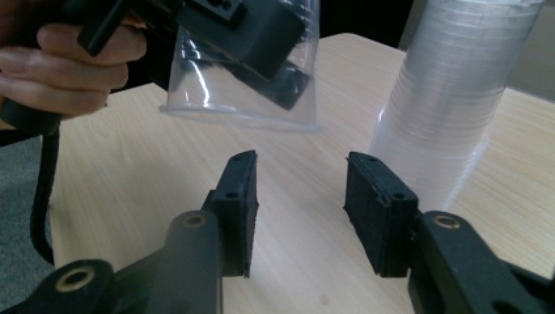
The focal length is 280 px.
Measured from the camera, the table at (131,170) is 29.7 centimeters away.
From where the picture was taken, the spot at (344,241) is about 23.2 centimeters away.
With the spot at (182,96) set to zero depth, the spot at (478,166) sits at 18.4 centimeters.
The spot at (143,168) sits 30.1 centimeters from the camera.
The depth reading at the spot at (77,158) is 31.3 centimeters.
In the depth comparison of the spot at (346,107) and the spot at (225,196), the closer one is the spot at (225,196).
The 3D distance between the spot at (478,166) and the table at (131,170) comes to 36.6 centimeters.
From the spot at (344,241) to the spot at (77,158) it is 29.5 centimeters.
